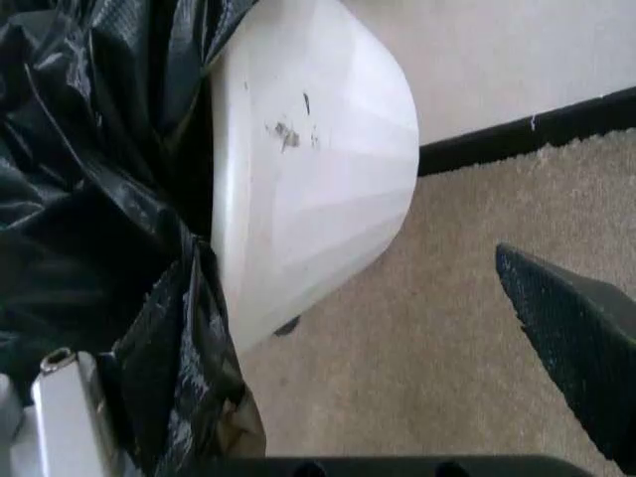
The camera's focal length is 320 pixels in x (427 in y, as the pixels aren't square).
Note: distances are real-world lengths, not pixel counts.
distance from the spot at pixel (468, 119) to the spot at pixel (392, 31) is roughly seventeen centimetres
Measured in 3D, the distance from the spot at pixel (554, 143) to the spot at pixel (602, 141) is six centimetres.
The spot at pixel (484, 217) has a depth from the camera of fifty-one centimetres.
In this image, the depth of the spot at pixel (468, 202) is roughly fifty-four centimetres.
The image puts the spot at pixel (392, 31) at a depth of forty-four centimetres.
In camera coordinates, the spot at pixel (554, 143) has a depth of forty-nine centimetres.
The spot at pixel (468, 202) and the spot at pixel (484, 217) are three centimetres apart.
